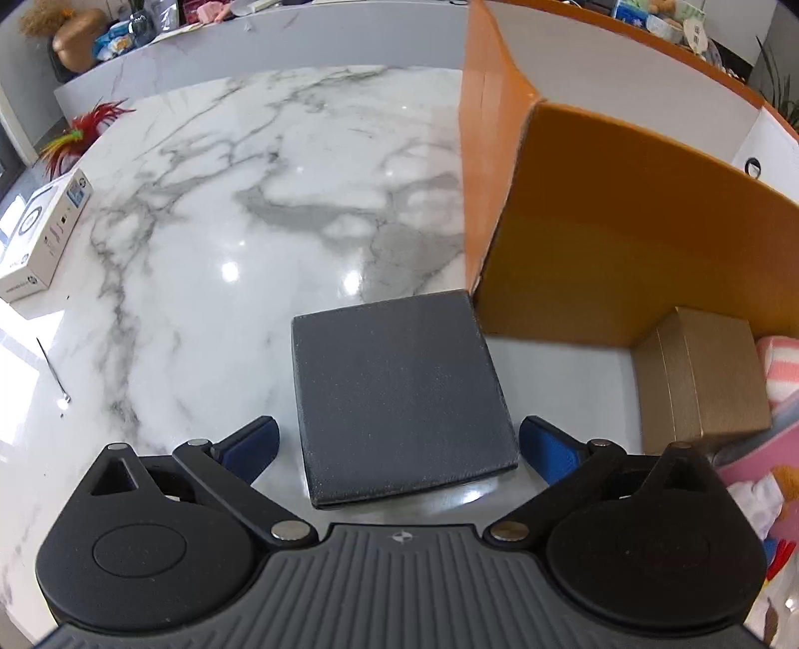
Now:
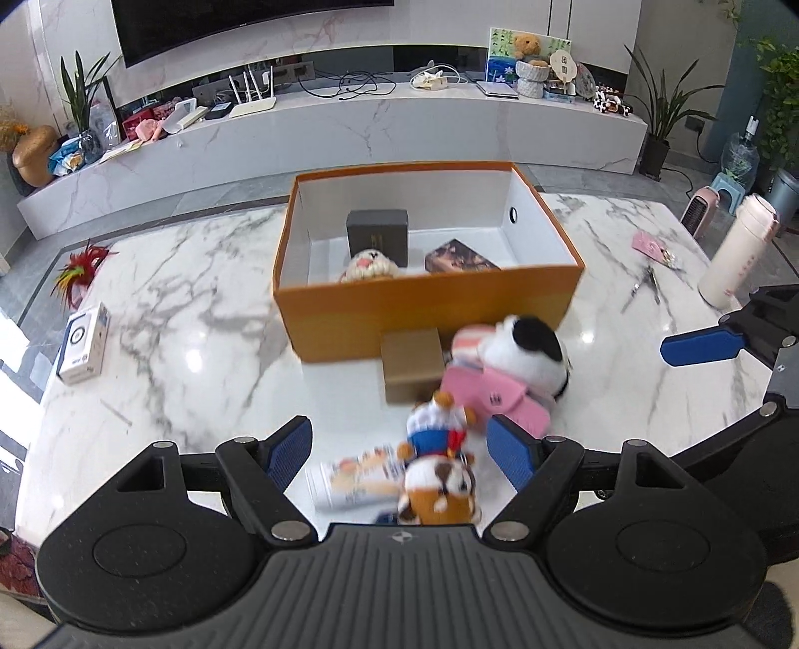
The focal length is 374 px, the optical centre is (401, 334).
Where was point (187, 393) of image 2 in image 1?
[180, 353]
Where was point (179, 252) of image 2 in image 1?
[223, 104]
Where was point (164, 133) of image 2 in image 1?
[230, 15]
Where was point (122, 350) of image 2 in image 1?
[88, 249]
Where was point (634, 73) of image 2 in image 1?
[759, 68]
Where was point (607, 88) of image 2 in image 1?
[734, 72]
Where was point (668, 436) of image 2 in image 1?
out of view
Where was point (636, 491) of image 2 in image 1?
on the gripper
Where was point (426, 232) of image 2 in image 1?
hidden
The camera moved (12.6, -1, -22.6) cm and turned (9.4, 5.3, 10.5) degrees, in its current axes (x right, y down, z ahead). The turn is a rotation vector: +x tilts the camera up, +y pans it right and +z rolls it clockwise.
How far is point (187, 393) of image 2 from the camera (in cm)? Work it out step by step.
Same point in image 1: (180, 353)
Lens distortion: too large to triangulate
Depth ≈ 37.8 cm
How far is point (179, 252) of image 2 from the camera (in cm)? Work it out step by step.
Same point in image 1: (223, 104)
Lens distortion: too large to triangulate
Depth ≈ 53.6 cm
